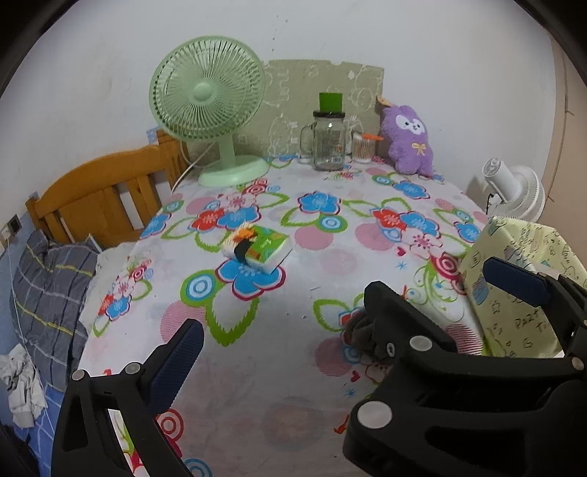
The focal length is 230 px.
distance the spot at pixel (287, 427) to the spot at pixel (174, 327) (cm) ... 15.0
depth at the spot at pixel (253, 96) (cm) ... 32.4
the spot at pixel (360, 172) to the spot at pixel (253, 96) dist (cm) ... 29.5
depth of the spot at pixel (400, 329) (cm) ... 6.6
